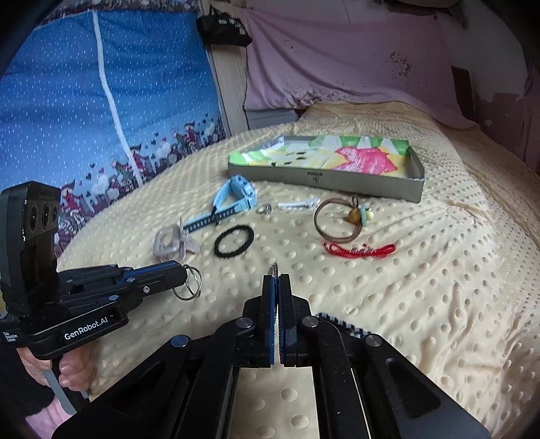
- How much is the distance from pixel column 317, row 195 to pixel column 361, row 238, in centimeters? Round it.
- 11 centimeters
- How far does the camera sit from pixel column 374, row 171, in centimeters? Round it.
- 34 centimeters
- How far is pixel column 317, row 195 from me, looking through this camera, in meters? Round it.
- 0.30 meters
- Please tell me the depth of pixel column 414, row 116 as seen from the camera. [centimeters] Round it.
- 83 centimeters
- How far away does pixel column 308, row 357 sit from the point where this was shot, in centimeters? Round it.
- 6 centimeters
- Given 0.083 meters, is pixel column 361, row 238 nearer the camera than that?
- no
